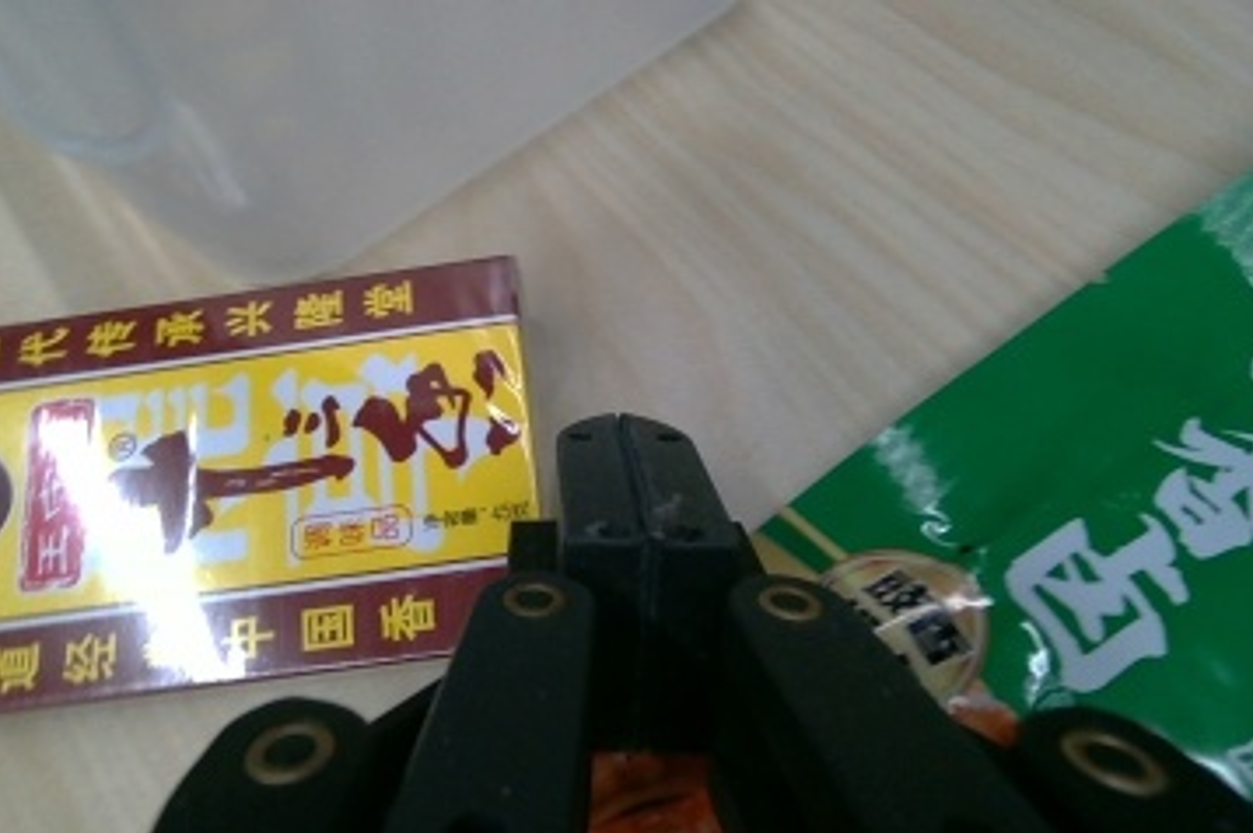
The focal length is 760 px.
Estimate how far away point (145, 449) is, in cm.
13.4
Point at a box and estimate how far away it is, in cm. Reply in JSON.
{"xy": [183, 495], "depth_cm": 13.1}
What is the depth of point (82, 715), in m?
0.125
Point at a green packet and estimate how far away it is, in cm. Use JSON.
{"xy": [1044, 530], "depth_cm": 11.1}
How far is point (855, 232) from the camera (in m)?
0.141
